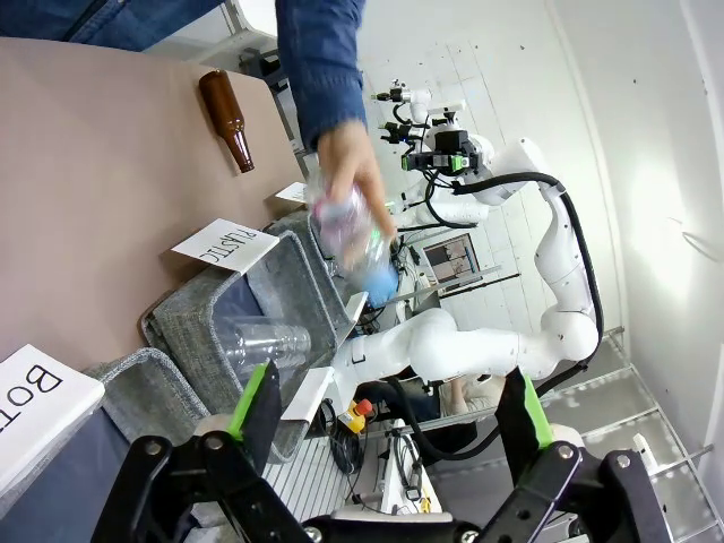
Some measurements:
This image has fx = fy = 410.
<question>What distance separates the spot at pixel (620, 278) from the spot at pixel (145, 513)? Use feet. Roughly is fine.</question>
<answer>approx. 12 ft</answer>
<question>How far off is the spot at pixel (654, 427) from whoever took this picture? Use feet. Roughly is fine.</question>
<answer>approx. 8 ft</answer>
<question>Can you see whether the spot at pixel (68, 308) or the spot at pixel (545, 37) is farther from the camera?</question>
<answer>the spot at pixel (545, 37)</answer>
